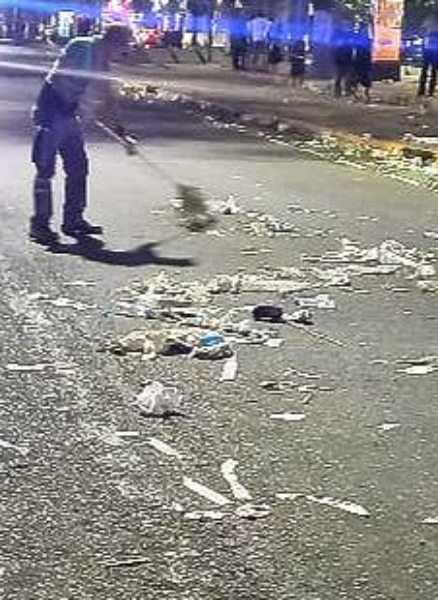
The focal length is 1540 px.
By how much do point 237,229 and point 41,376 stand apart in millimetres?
6145

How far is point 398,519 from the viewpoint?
5481 mm

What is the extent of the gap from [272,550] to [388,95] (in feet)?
120

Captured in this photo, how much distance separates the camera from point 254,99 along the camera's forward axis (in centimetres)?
3709

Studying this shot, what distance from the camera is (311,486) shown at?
5832 millimetres

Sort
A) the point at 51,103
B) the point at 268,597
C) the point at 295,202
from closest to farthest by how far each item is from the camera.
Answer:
the point at 268,597 → the point at 51,103 → the point at 295,202

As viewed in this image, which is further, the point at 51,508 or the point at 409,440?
the point at 409,440

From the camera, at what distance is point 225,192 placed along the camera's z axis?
16638 mm

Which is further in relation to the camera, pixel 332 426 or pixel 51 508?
pixel 332 426

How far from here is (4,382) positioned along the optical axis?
7.41m

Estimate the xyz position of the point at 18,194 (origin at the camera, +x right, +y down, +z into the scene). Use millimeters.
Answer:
(-1997, -1050, 15387)

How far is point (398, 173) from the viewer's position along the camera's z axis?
65.9ft

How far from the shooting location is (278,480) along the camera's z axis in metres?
5.89

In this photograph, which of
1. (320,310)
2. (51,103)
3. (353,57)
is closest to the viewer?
(320,310)

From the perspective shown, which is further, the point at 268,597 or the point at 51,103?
the point at 51,103

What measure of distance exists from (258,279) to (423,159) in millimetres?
11112

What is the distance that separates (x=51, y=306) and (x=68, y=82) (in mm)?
3551

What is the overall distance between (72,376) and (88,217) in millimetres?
6407

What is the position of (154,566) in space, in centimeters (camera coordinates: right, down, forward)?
(-21, 85, 490)

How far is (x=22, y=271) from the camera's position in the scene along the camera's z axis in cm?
1071

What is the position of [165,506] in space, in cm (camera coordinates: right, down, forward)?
(-19, 74, 552)

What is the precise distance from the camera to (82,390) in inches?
287

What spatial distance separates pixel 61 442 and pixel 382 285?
483 centimetres
